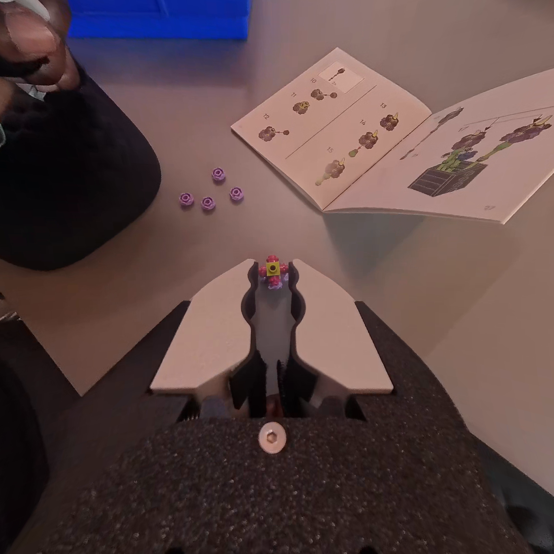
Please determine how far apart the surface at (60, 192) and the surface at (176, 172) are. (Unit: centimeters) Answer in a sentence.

The distance from the surface at (60, 192) to the surface at (176, 172) is 7.5 cm.

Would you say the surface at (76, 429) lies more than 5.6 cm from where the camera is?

yes

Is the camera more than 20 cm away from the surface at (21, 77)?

no

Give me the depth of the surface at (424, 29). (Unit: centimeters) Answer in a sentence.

The camera is separated from the surface at (424, 29) by 20.3 cm.

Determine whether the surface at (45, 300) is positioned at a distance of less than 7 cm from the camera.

no

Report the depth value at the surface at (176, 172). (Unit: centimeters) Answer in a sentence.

The z-distance from the camera to the surface at (176, 172) is 17.6 cm.

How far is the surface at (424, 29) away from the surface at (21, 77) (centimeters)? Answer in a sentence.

distance from the surface at (424, 29) to the surface at (21, 77) is roughly 29.3 cm

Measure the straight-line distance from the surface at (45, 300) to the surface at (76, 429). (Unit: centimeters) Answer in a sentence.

Going straight from the surface at (45, 300) to the surface at (76, 429) covers 8.5 cm.

